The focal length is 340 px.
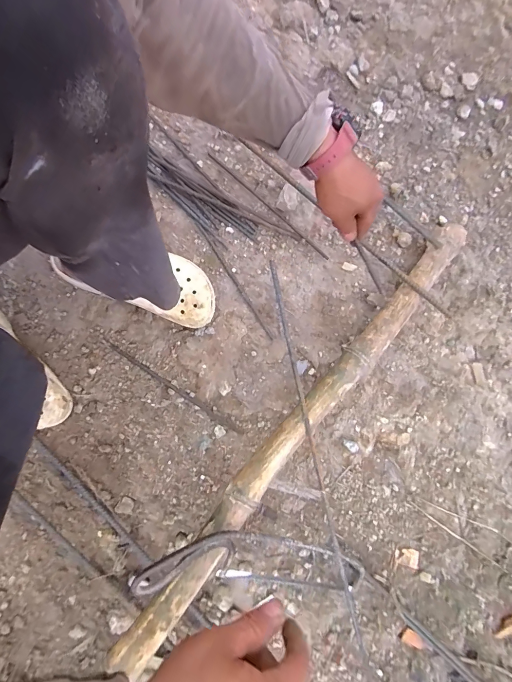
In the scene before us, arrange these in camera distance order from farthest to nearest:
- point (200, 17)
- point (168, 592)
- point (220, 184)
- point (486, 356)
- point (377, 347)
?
point (486, 356) → point (220, 184) → point (377, 347) → point (168, 592) → point (200, 17)

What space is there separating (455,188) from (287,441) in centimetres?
59.8

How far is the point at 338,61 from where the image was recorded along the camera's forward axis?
0.654 metres

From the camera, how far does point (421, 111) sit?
0.678 metres

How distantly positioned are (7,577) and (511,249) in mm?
1109

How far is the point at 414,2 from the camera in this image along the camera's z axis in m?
0.667

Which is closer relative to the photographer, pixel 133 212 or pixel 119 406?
pixel 133 212

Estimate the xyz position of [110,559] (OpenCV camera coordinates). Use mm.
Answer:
(-254, 380, 593)

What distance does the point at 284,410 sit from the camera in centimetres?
64.8

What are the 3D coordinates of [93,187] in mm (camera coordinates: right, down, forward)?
(-115, -109, 242)

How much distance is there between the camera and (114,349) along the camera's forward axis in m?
0.616

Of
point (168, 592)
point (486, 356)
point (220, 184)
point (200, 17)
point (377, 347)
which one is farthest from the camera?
point (486, 356)

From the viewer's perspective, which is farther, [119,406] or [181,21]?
[119,406]

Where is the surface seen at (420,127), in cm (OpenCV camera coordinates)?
(32.6, -42.3, 67.4)

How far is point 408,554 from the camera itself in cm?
65.3

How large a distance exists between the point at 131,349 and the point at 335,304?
0.392m

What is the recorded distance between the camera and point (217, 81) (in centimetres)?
32.9

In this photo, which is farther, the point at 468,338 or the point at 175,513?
the point at 468,338

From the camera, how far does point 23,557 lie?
0.578 meters

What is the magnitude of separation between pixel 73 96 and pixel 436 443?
0.746 meters

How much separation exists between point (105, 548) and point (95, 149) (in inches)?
25.27

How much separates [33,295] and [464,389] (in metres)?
0.829

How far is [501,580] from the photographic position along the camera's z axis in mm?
691
